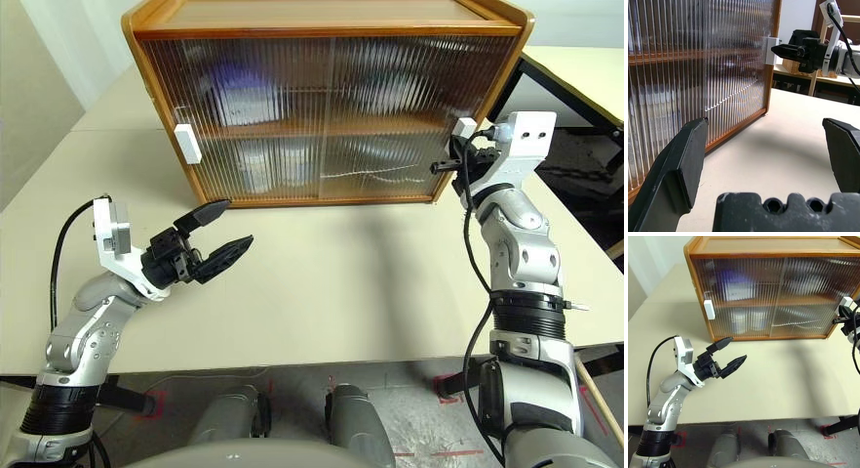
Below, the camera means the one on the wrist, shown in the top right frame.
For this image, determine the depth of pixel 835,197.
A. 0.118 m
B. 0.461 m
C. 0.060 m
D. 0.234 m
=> C. 0.060 m
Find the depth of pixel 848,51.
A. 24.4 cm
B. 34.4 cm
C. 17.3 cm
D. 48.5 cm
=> B. 34.4 cm
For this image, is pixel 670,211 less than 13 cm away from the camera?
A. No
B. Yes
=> B. Yes
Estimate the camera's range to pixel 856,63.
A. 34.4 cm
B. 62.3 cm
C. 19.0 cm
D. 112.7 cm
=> A. 34.4 cm
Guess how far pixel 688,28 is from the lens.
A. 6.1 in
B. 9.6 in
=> B. 9.6 in
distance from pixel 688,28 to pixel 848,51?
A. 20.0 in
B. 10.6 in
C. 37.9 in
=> B. 10.6 in
